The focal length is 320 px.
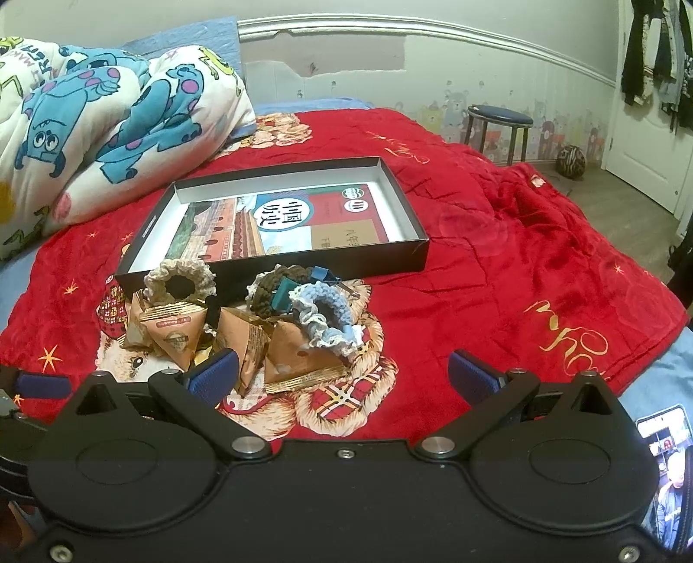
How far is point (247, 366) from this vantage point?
0.724 feet

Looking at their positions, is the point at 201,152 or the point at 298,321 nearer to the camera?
the point at 298,321

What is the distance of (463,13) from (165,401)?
1809 millimetres

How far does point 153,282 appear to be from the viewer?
0.818 ft

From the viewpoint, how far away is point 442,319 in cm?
26.4

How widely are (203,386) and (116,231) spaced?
44.9cm

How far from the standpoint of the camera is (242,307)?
0.29 metres

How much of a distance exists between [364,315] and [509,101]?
186.0 cm

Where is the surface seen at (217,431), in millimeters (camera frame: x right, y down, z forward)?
(-27, 34, 59)

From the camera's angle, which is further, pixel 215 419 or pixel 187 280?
pixel 187 280

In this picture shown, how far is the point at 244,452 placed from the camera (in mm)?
53

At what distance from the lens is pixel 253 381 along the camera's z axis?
0.23 metres

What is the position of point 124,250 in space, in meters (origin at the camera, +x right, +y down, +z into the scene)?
(-0.302, -0.030, 0.369)

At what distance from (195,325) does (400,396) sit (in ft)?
0.56

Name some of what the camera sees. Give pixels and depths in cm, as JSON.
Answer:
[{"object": "blue-topped stool", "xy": [498, 119], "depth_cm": 111.5}, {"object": "folded cartoon-print quilt", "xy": [108, 126], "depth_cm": 43.7}, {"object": "beige crochet scrunchie", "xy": [180, 279], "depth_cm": 27.3}, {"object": "book", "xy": [277, 225], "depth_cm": 38.7}, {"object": "shallow black box", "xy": [416, 256], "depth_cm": 30.3}]

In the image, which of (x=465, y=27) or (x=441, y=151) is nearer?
(x=441, y=151)

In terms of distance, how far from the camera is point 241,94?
647 mm

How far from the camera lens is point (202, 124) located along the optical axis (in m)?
0.51
